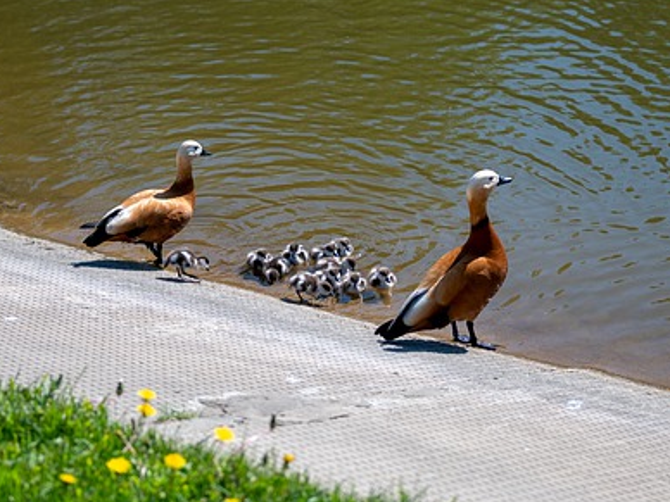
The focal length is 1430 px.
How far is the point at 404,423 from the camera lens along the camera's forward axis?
6.54 m

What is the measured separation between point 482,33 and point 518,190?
4455 mm

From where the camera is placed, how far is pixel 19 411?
559cm

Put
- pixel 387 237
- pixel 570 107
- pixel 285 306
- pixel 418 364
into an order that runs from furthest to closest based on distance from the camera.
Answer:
pixel 570 107 > pixel 387 237 > pixel 285 306 > pixel 418 364

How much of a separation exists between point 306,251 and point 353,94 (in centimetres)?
378

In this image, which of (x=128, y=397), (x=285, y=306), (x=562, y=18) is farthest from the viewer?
(x=562, y=18)

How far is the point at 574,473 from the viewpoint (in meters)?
6.17

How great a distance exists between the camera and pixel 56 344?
724cm

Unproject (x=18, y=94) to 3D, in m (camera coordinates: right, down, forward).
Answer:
(-3.39, -1.68, 15.22)

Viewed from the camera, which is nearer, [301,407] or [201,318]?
[301,407]

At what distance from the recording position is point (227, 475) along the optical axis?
5.16 m

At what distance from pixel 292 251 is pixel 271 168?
2044mm

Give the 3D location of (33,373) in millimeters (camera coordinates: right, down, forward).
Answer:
(-1400, 569, 6635)

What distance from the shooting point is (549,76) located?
48.5 feet

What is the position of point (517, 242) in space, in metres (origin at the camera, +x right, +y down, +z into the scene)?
(1.44, -0.07, 11.28)

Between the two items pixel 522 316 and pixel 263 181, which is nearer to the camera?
pixel 522 316

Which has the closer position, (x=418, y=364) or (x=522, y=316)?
(x=418, y=364)

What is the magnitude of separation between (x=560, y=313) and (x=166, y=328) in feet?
11.2

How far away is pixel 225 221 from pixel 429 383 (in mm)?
4947

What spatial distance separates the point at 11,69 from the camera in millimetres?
15906

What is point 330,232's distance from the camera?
11.7 m

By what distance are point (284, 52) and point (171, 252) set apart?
5.05m

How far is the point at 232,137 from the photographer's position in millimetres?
13671
